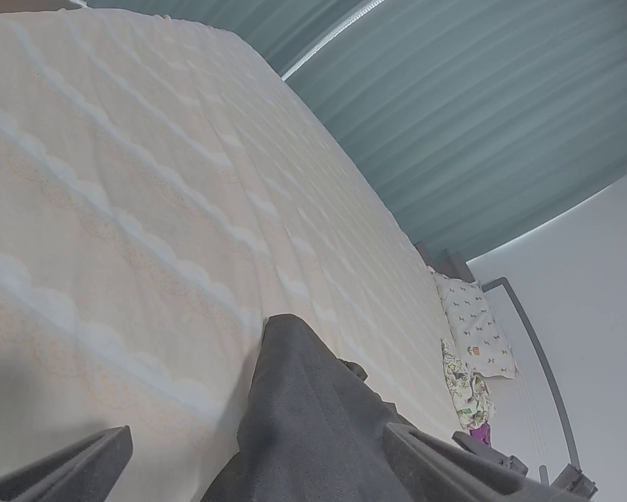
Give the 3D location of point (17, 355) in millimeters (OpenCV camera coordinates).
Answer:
(-116, 37, 63)

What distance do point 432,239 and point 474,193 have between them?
44.3cm

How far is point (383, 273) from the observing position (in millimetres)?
650

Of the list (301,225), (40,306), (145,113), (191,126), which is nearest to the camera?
(40,306)

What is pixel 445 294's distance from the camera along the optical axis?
157.8 cm

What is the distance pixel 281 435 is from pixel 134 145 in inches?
9.19

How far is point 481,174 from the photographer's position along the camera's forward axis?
1658mm

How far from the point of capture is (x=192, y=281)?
6.62 inches

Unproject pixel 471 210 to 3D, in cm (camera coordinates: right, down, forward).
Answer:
(109.0, -30.3, 182.9)

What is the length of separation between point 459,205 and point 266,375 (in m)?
1.984

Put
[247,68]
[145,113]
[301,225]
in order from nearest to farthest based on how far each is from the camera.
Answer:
[145,113] < [301,225] < [247,68]

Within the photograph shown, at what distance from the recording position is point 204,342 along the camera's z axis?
15.0 centimetres

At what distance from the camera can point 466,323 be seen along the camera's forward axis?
4.674 feet

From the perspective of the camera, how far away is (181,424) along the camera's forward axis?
0.110 meters

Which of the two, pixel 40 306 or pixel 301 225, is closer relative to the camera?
pixel 40 306

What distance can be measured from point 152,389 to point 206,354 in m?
0.042

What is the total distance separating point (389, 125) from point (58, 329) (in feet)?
5.544

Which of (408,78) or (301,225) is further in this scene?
(408,78)

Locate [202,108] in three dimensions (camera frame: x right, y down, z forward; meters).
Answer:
(-0.132, -0.187, 0.318)

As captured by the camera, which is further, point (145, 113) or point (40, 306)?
point (145, 113)

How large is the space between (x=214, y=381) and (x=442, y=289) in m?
1.703

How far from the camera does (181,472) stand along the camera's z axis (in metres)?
0.094

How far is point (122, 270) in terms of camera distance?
0.128m
